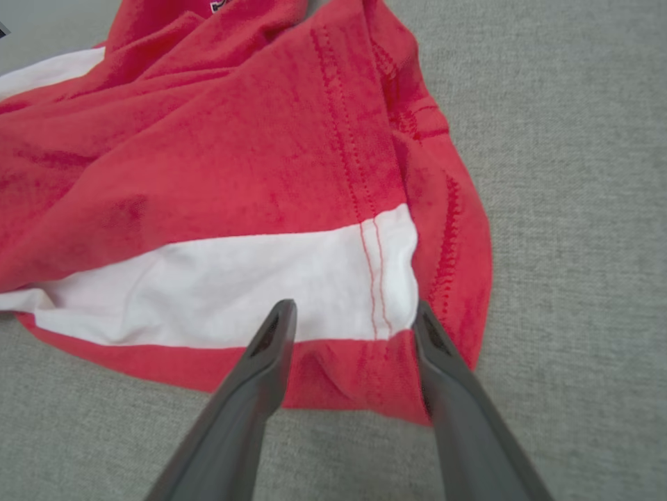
(1) The surface at (645, 318) or the surface at (44, 446), farther from camera? Reply in plain English.
Solution: Depth comparison of the surface at (645, 318) and the surface at (44, 446): the farther is the surface at (44, 446).
(2) ok so the surface at (204, 121) and the surface at (313, 445), which one is further away from the camera in this shot
Reply in plain English.
Solution: When the surface at (204, 121) and the surface at (313, 445) are compared by camera distance, the farther is the surface at (204, 121).
(3) Now find how far the surface at (250, 300) is from the surface at (645, 318). Reply in plain English.
Solution: The real-world distance between the surface at (645, 318) and the surface at (250, 300) is approximately 118 mm.
(4) Where along the depth axis is the surface at (250, 300), counting from the camera? Reply in plain English.
Solution: In camera coordinates, the surface at (250, 300) has a depth of 119 mm.
(5) What is the distance between the camera and the surface at (599, 115)? Reply in plain English.
Solution: The surface at (599, 115) is at a depth of 118 mm.
(6) Depth reading at the surface at (647, 124)? Reply in plain English.
Solution: Seen from the camera, the surface at (647, 124) lies at a depth of 112 mm.
